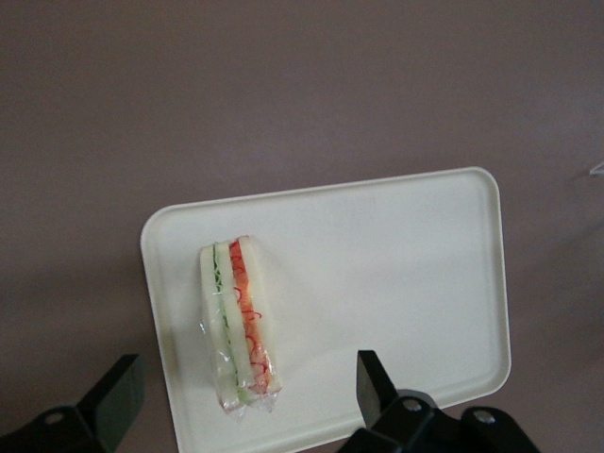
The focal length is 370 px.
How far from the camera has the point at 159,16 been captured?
324 mm

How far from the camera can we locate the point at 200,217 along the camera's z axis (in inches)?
13.48

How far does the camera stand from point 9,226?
307 mm

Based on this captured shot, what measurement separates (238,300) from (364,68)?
261mm

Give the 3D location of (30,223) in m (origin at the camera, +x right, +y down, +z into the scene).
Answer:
(-0.234, -0.007, 0.310)

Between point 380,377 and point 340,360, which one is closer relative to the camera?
point 380,377

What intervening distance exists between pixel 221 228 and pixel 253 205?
0.04 meters

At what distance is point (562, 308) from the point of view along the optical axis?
1.487 ft

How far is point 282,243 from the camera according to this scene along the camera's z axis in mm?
363

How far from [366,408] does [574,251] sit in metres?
0.45

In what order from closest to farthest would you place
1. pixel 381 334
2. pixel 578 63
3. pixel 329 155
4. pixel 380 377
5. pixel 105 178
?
pixel 380 377 < pixel 105 178 < pixel 329 155 < pixel 381 334 < pixel 578 63

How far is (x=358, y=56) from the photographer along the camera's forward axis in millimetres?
370

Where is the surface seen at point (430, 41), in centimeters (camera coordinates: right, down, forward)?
(13.5, -20.2, 38.8)

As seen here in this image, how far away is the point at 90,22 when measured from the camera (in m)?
0.31

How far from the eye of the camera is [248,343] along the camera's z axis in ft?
0.93

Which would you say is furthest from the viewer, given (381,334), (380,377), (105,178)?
(381,334)

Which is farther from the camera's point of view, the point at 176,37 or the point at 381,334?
the point at 381,334

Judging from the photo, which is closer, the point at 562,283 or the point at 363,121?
the point at 363,121

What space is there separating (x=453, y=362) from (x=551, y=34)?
39.8cm

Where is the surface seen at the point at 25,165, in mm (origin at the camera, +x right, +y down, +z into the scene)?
(-236, -55, 307)

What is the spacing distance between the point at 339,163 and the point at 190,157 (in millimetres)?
145

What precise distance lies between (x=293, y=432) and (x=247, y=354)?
0.519 feet

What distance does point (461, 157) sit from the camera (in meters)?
0.41
